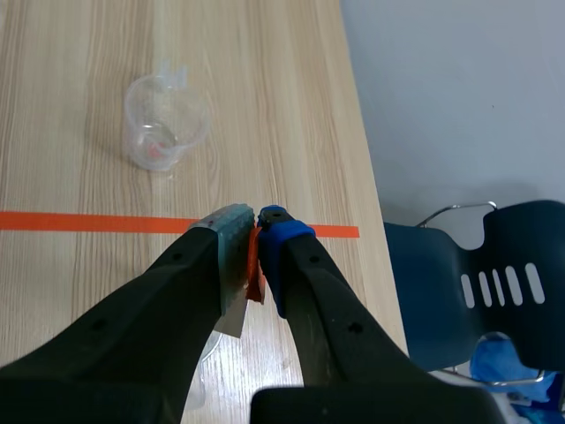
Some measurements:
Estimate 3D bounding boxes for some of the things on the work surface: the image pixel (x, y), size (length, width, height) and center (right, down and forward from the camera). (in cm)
clear plastic cup: [164, 118]; [12.4, 9.5, 8.0]; [-14.0, -11.4, 43.2] cm

